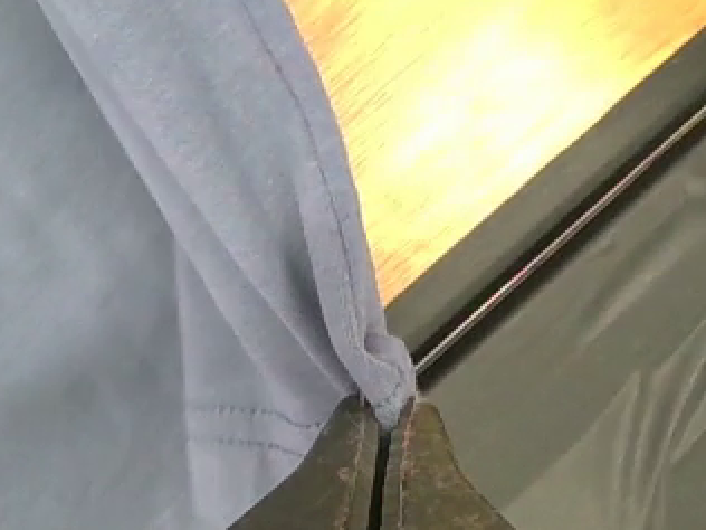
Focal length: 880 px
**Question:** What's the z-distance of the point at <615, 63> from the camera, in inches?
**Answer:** Its depth is about 8.1 in.

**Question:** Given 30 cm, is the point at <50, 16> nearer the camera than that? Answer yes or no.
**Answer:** Yes

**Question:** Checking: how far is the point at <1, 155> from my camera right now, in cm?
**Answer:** It's roughly 17.6 cm from the lens.

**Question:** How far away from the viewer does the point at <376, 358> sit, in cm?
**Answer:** Roughly 14.2 cm.

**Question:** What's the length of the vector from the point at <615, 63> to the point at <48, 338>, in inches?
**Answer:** Roughly 5.6 in.

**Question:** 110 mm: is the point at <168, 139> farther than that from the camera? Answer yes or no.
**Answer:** Yes

